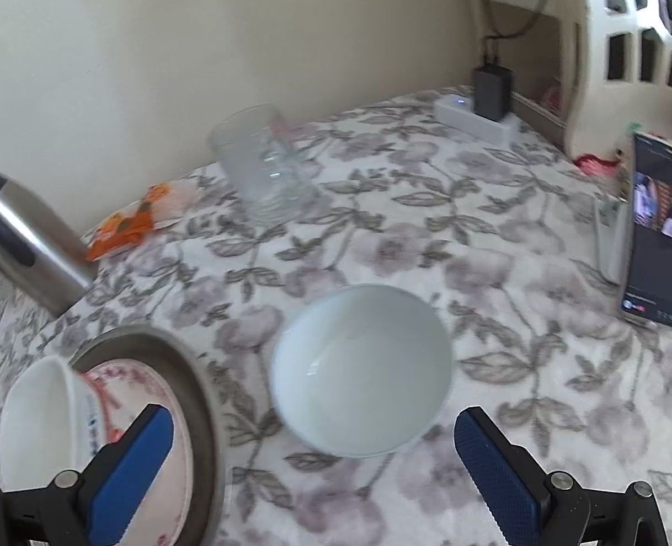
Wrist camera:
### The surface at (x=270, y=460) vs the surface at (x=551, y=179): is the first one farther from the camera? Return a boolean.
false

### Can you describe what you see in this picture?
A table with a grey floral cloth holds dishes, a glass mug, a metal container, an orange wrapper, a phone and a charger plugged into a white power strip, with two blue-padded gripper fingers in the foreground.

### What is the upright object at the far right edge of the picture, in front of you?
A phone with its screen on

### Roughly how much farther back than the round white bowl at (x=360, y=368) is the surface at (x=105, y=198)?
298 millimetres farther.

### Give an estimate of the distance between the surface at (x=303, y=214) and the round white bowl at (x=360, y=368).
Close to 201 millimetres.

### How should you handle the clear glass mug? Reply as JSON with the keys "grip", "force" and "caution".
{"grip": "close the fingers around the body or the handle", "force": "gentle but firm enough not to slip", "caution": "glass can break, so move slowly and set it down softly"}

